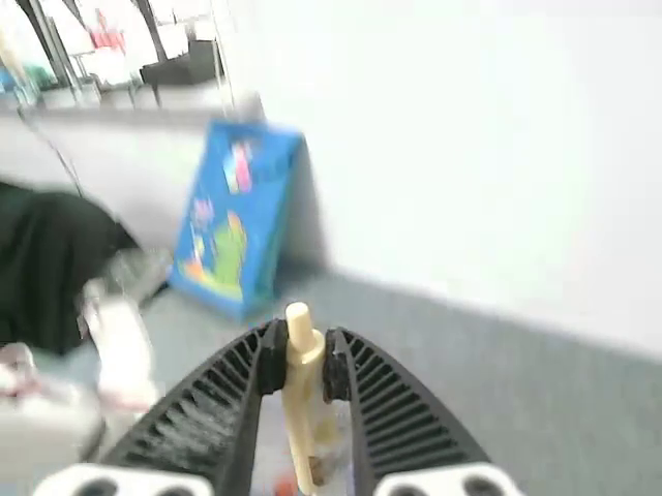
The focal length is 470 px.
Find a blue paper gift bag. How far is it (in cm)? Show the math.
Position in the image: (233, 226)
Edges: (217, 307), (254, 124)
Size in pixels = √((254 - 217)² + (307 - 124)²) = 187 px
Actual size ≈ 28.1 cm
Distance = focal length · actual size / size in pixels = 470 · 28.1 / 187 = 70.6 cm
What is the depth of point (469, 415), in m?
0.467
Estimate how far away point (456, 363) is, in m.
0.530
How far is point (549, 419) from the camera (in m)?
0.448
